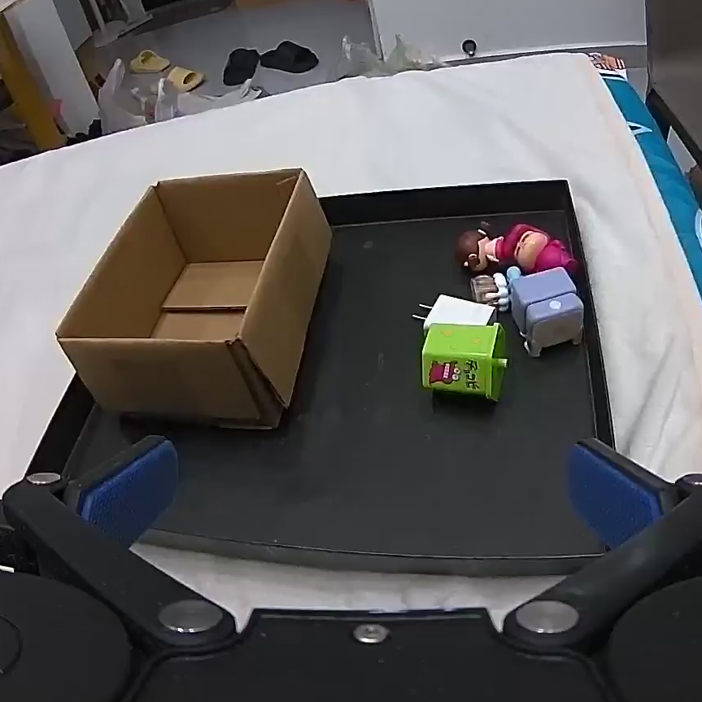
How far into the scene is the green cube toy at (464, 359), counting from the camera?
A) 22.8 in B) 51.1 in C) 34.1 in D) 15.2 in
D
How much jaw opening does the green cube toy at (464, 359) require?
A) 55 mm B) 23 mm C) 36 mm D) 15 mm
A
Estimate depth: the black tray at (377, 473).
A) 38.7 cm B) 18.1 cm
A
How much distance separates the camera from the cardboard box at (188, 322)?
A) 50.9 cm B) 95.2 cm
A
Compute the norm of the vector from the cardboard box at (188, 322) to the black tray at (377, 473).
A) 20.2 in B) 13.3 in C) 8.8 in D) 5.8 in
C
